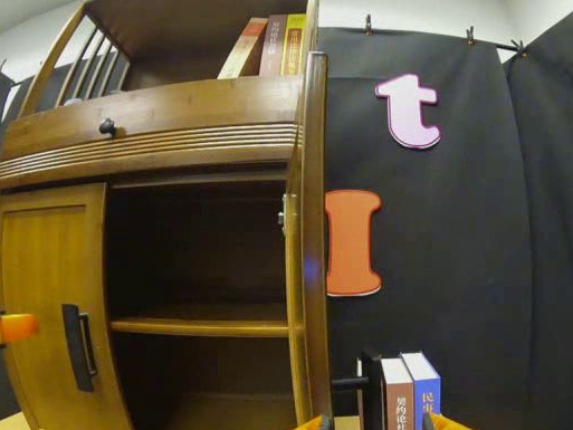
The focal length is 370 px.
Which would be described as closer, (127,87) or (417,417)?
(417,417)

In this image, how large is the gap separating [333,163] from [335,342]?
1.894 feet

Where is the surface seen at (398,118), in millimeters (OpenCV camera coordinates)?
(328, -342, 1027)

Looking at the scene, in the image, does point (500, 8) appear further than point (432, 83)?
Yes

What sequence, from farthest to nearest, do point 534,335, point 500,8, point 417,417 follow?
point 500,8 > point 534,335 > point 417,417

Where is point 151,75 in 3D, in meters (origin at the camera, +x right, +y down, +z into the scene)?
(-0.450, -0.502, 1.008)

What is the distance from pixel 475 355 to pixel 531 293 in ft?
0.907

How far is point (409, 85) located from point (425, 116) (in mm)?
137

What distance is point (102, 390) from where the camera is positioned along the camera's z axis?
17.53 inches

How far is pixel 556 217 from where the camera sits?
0.820m

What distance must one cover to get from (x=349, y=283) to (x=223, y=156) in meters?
0.622

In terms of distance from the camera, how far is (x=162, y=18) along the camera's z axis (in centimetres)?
80.8

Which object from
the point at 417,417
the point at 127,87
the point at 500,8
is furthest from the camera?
the point at 500,8

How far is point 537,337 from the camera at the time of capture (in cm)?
81.0

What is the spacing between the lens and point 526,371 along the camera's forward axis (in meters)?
0.803

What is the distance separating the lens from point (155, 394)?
820mm

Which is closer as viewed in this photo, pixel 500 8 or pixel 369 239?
pixel 369 239

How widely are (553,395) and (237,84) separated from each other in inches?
45.67

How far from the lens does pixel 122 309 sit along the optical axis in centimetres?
55.0

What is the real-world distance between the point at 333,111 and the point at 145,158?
719 mm

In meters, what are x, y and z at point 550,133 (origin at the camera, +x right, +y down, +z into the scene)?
(0.789, -0.317, 0.862)

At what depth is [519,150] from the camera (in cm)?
95.2

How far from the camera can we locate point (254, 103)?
0.483m
